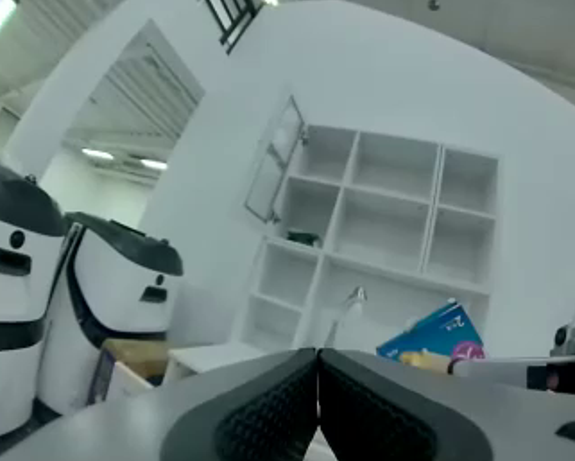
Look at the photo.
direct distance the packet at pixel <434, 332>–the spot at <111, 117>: 5.0 metres
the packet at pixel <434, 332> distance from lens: 0.2 metres
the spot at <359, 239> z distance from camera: 1.3 metres
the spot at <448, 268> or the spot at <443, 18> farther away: the spot at <443, 18>
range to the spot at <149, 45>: 1.8 metres
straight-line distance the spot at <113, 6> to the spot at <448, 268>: 2.5 metres
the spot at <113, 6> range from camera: 1.3 metres
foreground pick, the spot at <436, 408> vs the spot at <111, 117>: the spot at <436, 408>
